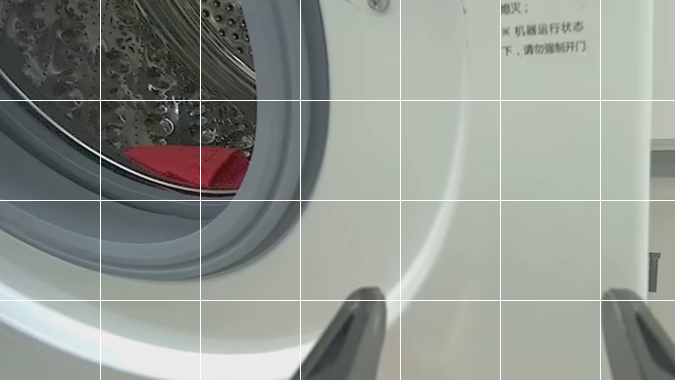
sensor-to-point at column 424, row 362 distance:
11.2 in.
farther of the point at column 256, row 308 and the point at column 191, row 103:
The point at column 191, row 103.
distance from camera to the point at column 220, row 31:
26.0 in.
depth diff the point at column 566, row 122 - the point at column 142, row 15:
-18.1 in.
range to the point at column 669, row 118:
27.8 in.
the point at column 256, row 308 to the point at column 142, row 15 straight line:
16.5 in.
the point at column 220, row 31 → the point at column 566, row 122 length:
20.7 in.
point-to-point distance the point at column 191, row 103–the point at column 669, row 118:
23.5 in.
